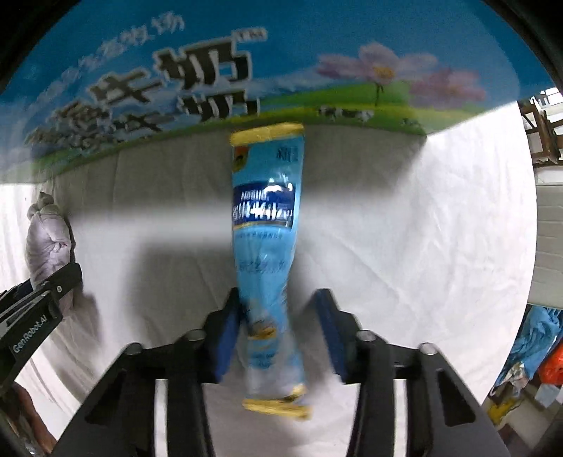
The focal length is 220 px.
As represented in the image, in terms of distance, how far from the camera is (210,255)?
128mm

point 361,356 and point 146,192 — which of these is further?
point 146,192

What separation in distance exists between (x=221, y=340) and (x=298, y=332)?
0.073 meters

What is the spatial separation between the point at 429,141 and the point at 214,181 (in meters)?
0.153

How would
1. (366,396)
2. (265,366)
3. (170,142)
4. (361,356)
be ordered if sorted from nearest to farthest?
(366,396) < (361,356) < (265,366) < (170,142)

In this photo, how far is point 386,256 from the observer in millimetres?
129

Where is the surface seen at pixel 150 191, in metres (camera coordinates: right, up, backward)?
(-0.085, 0.031, -0.123)

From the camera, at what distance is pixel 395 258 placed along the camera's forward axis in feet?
0.424

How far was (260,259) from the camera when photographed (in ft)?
0.324

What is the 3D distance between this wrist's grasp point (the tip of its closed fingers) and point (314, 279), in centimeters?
2.3

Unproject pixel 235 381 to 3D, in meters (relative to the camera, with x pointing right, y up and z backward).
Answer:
(-0.034, -0.109, -0.137)

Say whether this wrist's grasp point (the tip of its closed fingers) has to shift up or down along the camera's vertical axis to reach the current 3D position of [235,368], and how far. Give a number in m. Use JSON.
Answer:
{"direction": "down", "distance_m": 0.058}

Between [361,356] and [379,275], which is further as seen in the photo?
[379,275]

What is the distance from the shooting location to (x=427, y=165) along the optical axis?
0.122m

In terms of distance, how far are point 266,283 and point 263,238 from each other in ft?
0.069

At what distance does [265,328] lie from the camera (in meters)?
0.097

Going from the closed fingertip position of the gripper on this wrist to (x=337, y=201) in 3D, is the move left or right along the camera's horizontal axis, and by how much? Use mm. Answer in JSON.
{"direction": "right", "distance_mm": 33}

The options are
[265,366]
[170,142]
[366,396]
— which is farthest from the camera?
[170,142]

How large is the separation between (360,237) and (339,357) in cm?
7.7

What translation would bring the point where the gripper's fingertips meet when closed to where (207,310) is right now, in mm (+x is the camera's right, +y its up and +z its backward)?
(-48, -10, -2)

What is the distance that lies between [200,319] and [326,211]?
0.107 metres

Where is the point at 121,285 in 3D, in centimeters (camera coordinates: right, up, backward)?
(-11.9, -3.5, -12.9)

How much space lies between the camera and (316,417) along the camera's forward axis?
0.142 m

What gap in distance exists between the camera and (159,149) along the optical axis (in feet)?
0.394

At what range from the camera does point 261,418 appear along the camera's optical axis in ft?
0.464

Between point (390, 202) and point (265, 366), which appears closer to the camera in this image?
point (265, 366)

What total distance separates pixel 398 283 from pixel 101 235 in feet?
0.727
